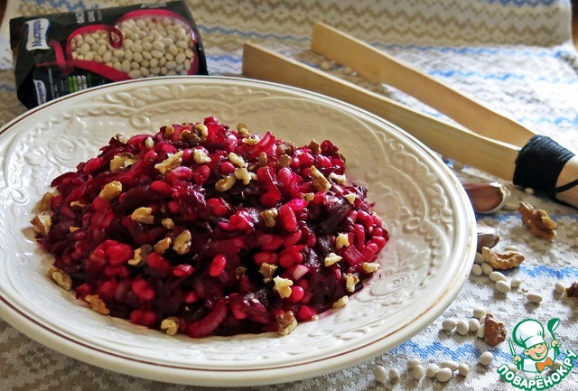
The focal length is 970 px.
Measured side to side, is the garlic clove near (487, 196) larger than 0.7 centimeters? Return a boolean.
true
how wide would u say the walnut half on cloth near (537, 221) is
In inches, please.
around 0.5 inches
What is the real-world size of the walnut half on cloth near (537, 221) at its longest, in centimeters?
around 2.7 centimeters
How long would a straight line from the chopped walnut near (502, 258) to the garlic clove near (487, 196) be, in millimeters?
around 49 millimeters
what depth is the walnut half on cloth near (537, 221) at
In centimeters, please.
around 55.1 centimeters
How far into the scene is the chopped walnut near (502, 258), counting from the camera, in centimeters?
around 52.4 centimeters
